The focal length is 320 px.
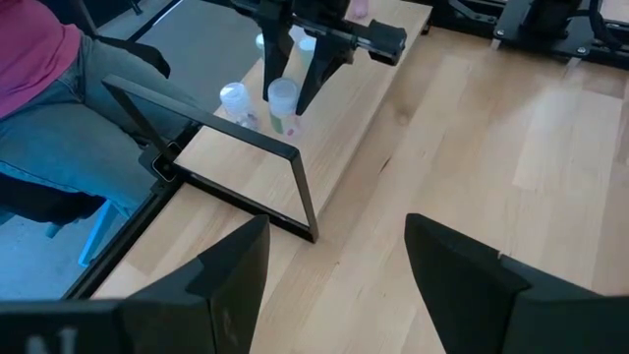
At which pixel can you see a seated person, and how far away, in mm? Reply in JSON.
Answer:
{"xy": [39, 98], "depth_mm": 638}

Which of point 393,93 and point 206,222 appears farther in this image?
point 393,93

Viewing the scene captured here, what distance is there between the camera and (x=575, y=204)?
0.36m

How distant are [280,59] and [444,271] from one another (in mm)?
279

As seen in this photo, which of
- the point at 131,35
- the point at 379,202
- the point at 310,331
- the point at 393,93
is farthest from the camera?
the point at 131,35

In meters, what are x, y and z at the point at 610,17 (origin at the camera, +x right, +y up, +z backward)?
(0.464, 0.250, -0.492)

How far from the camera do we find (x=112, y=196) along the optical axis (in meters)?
0.75

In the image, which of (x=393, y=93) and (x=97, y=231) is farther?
(x=97, y=231)

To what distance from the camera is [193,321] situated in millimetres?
51

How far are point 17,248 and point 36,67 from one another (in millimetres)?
1191

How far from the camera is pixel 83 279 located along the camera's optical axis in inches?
14.90

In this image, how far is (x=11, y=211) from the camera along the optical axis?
774mm

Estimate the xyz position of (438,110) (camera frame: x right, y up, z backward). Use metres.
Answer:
(0.175, 0.093, -0.447)

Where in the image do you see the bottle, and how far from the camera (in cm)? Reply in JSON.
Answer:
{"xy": [283, 101], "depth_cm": 30.4}

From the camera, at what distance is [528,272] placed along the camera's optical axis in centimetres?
6.5

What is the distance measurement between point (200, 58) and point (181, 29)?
413mm

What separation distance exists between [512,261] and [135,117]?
1.183 ft

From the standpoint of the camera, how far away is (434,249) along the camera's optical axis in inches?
3.46

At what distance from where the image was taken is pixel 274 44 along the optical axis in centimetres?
30.2
